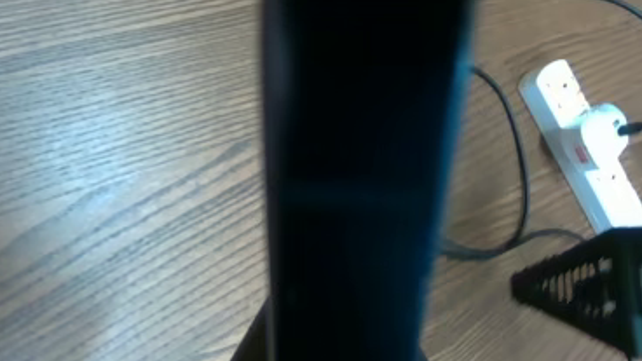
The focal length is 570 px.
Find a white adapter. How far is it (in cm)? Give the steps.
Position in the image: (576, 124)
Endpoints: (558, 165), (617, 133)
Size in pixels = sqrt((617 - 558)**2 + (165 - 133)**2) = 67 px
True size ~ 6.2 cm
Distance = focal length * true size / size in pixels = 570 * 6.2 / 67 = 52.7 cm
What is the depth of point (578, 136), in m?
0.53
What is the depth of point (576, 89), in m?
0.56
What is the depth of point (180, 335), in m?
0.36
